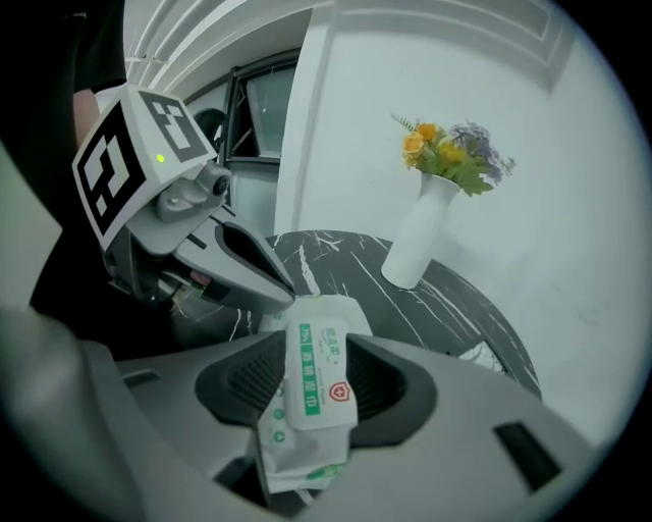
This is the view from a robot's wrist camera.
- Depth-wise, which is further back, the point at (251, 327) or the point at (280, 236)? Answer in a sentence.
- The point at (280, 236) is the farther one.
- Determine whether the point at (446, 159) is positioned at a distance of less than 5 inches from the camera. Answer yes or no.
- no
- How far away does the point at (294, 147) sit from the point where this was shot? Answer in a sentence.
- It's 21.8 inches away.
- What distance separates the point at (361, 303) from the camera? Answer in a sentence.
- I'd say 10.2 inches.
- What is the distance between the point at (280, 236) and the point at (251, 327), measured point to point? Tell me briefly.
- Estimated: 11.5 inches.
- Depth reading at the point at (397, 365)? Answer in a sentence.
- That's 2.4 inches.
